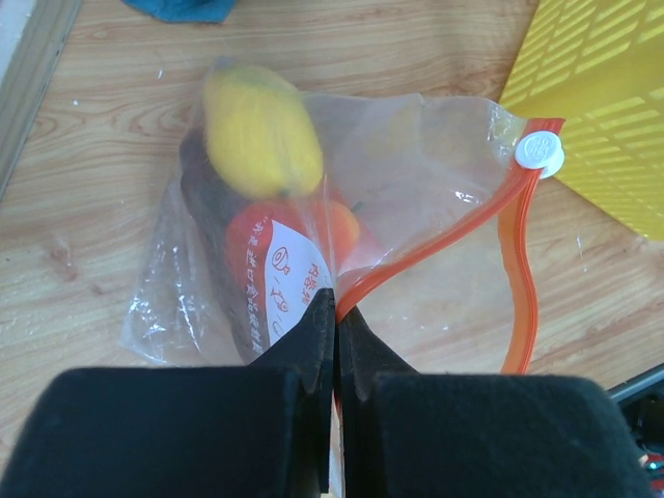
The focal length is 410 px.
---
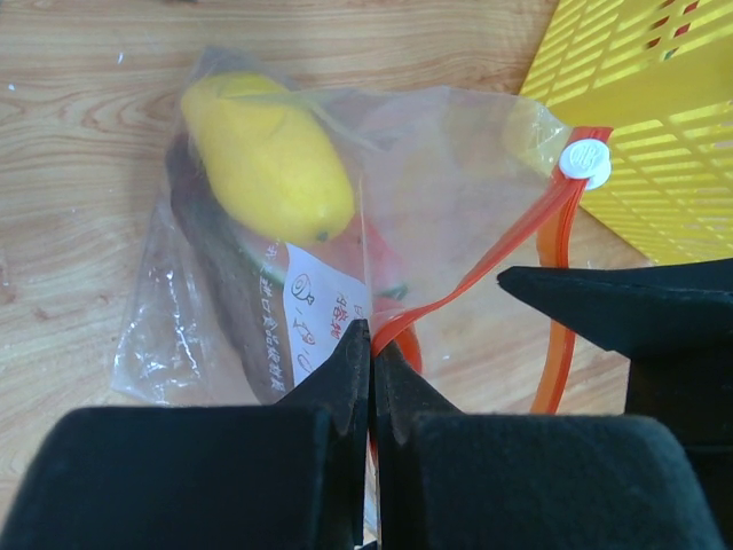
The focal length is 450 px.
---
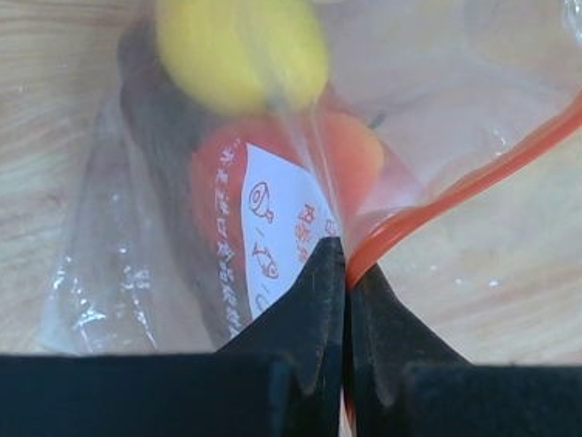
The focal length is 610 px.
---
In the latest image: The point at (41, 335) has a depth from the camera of 34 cm.
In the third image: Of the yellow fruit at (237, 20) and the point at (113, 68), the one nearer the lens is the yellow fruit at (237, 20).
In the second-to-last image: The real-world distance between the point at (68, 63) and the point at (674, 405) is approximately 37 cm.
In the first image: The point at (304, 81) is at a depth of 35 cm.
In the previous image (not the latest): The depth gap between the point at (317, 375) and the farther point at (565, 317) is 9 cm.
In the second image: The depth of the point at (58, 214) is 28 cm.
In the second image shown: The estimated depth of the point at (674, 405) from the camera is 17 cm.
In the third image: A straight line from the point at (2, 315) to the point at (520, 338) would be 32 cm long.
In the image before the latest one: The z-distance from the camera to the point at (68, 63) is 28 cm.
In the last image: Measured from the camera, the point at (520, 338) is 41 cm away.
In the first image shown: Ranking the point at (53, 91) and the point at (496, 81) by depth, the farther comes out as the point at (496, 81).
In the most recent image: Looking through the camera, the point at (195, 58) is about 26 cm away.
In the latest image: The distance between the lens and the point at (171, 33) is 26 cm.
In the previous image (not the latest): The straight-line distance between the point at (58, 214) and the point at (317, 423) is 31 cm.
